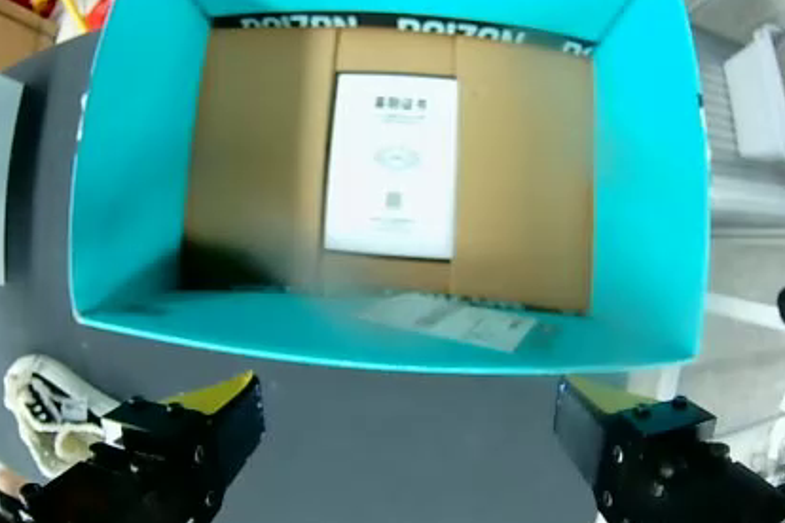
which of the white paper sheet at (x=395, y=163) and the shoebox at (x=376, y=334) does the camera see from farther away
The white paper sheet.
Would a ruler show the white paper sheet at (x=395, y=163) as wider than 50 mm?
Yes.
